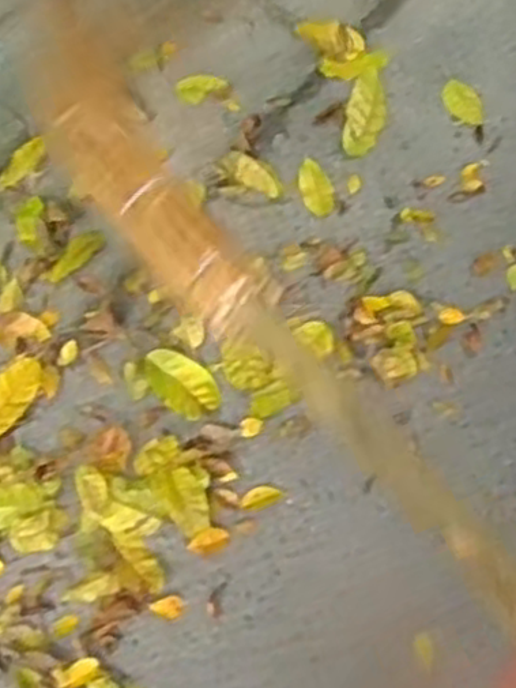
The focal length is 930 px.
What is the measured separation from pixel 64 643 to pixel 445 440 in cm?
55.1

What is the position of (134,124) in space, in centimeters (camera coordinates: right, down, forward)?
(-20.7, -36.7, 153.9)

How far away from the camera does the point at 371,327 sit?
4.448 ft

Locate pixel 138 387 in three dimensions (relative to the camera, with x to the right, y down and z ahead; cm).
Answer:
(-16.9, 5.8, 135.4)

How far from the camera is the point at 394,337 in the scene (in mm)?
1350

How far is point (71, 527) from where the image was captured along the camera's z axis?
1.271 metres

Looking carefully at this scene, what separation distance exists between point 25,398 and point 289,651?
0.496m

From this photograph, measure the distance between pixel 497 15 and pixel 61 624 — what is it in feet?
3.996

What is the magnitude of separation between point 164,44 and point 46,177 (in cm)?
32.9

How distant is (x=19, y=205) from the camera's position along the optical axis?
149.6 cm

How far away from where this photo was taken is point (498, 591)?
53.1cm

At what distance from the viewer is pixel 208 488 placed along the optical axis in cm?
128.6

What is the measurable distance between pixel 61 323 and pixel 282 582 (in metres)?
0.493

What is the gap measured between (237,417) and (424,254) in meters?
0.381

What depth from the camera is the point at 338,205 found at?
146.3 cm

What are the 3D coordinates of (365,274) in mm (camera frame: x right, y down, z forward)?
(163, -106, 1401)

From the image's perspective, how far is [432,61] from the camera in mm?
1568

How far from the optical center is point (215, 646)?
47.76 inches
